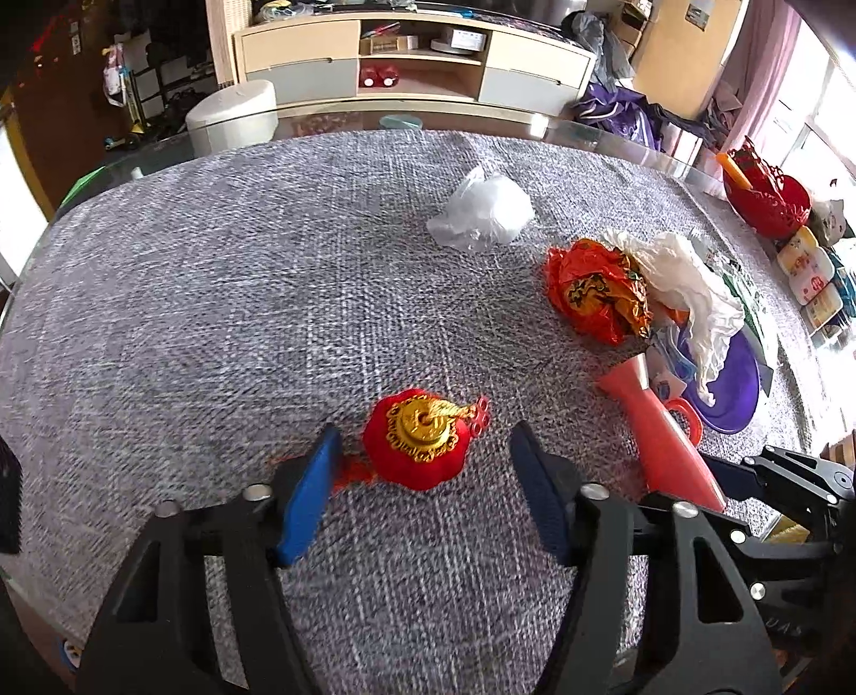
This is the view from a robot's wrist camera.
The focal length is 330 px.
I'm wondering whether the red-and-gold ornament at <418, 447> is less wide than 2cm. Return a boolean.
false
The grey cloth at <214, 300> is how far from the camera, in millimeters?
149mm
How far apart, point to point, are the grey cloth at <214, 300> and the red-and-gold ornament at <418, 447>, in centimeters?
13.5cm
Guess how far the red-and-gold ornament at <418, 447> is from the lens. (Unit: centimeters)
9.9cm
